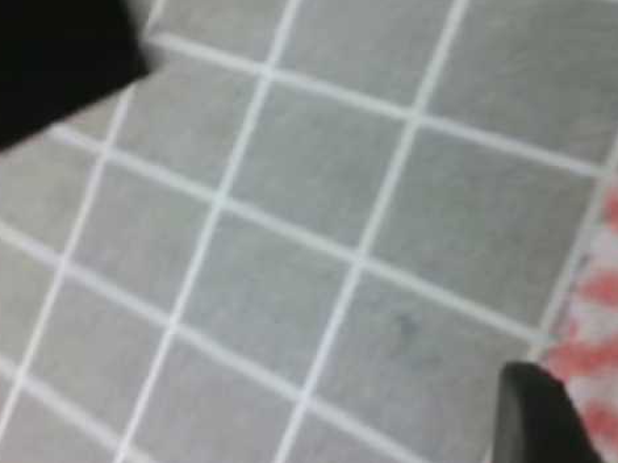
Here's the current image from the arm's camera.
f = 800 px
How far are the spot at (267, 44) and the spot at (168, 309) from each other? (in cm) 8
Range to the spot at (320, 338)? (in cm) 20
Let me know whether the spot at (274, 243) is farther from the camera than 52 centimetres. Nope.
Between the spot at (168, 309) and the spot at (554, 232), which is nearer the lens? spot at (554, 232)
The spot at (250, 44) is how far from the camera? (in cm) 23
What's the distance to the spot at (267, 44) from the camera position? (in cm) 22
